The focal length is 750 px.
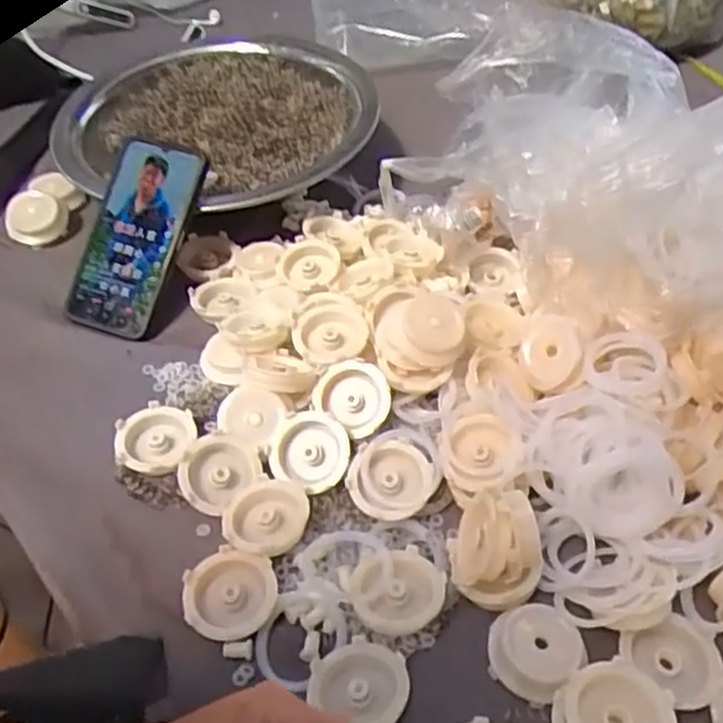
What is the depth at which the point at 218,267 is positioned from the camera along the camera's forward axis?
0.654m

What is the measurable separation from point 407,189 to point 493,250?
13.4cm

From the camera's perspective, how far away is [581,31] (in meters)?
0.700

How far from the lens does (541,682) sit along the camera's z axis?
1.322 feet

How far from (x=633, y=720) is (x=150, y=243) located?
476 millimetres

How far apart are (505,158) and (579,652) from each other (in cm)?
36.5

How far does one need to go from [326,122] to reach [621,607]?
1.689 feet

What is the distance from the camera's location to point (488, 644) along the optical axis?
42.7 centimetres

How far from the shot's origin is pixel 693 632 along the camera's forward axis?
42.0 cm

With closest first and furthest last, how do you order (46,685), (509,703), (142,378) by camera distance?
(46,685) → (509,703) → (142,378)

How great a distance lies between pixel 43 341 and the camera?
605 millimetres

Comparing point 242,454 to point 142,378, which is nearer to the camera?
point 242,454

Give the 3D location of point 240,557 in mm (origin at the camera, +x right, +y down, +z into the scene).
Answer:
(-73, 119, 457)

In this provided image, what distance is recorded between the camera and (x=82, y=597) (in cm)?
46.1

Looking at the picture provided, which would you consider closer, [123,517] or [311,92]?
[123,517]

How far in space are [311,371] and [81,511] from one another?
180mm

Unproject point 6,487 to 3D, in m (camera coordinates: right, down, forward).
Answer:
(-0.243, 0.086, 0.516)

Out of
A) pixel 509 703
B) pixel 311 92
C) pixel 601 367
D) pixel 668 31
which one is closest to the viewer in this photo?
pixel 509 703

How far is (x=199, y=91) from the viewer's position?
0.780 meters

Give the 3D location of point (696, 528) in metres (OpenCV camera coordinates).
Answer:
(0.210, 0.104, 0.472)

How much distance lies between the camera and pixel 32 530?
49.2 centimetres

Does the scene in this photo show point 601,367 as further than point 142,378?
No

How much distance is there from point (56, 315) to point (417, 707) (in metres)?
0.428
